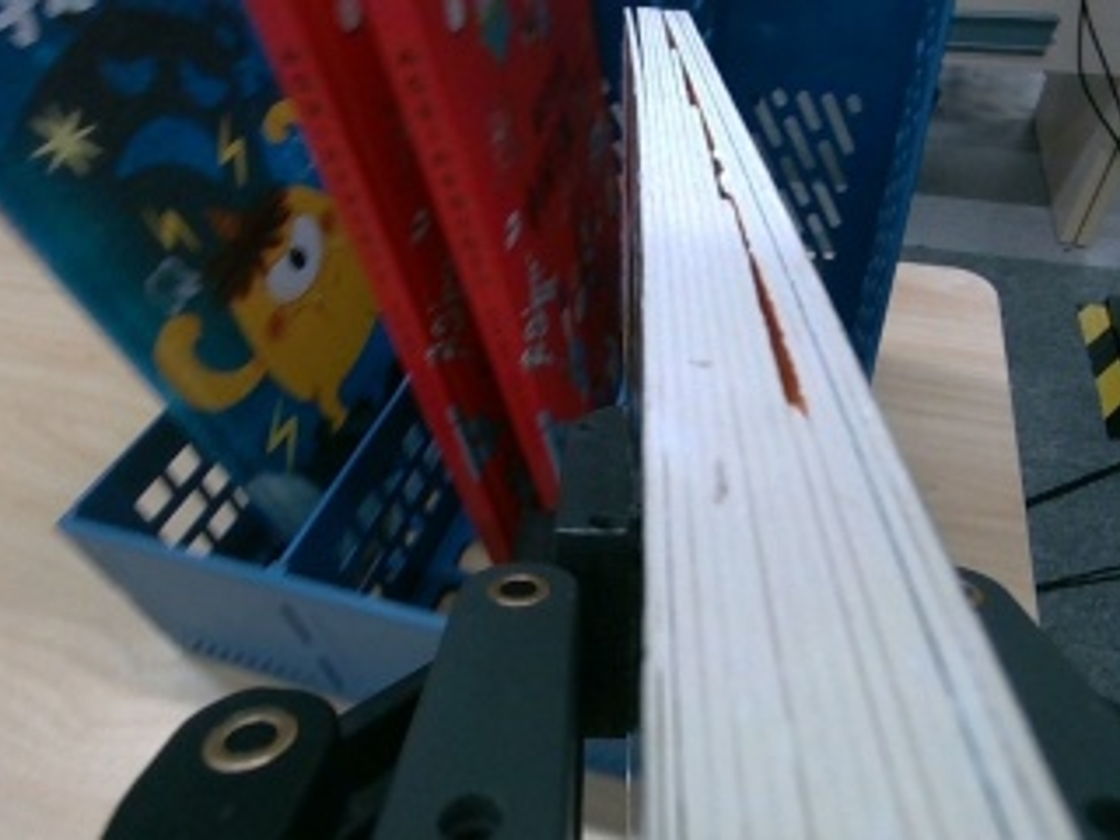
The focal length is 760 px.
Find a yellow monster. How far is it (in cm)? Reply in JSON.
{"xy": [285, 274], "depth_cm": 27.6}
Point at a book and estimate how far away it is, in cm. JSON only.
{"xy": [320, 50], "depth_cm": 16.9}
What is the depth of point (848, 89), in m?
0.33
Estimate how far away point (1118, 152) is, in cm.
137.3
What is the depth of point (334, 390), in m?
0.30
